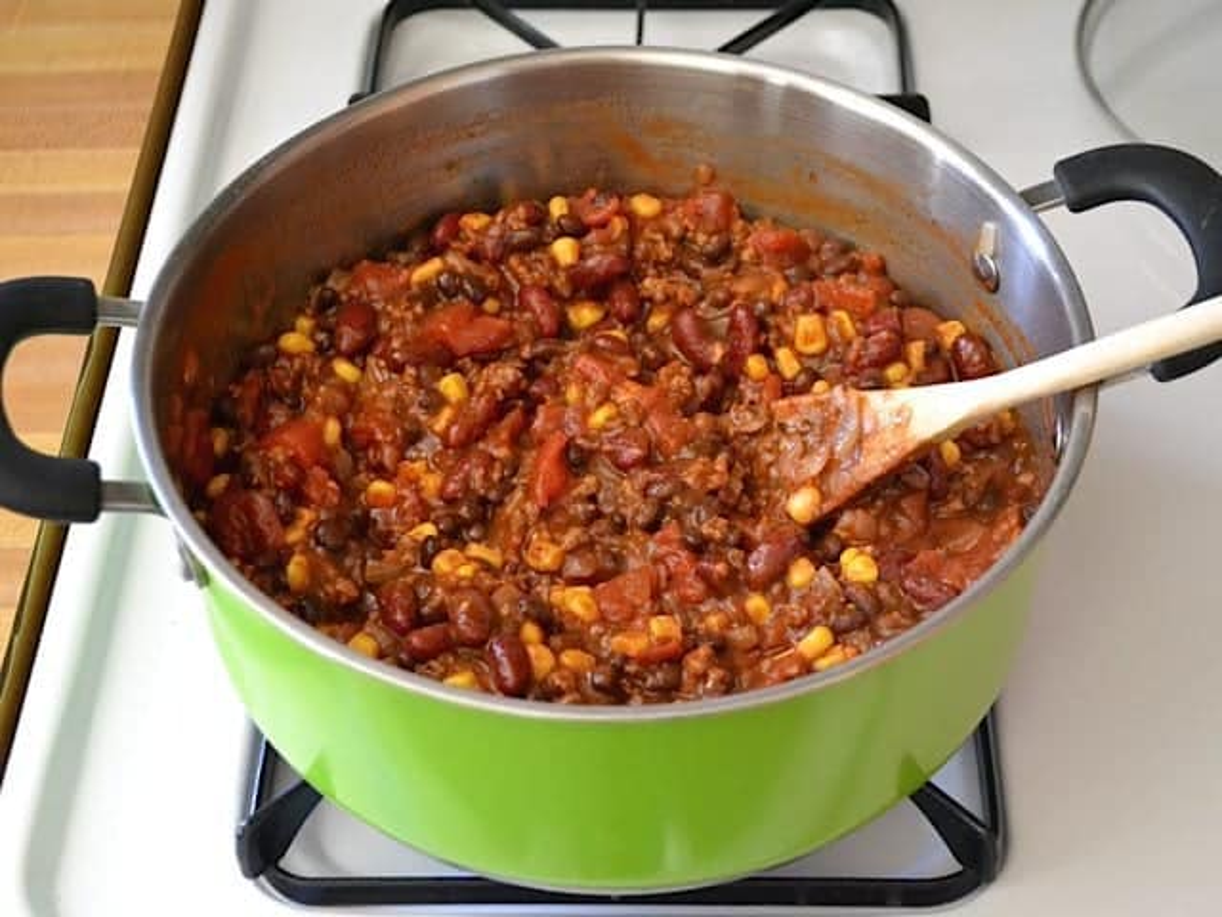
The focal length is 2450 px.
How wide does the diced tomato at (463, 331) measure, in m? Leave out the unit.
0.017
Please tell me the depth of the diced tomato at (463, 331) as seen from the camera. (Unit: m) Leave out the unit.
0.802
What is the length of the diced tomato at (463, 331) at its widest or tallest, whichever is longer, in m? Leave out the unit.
0.031
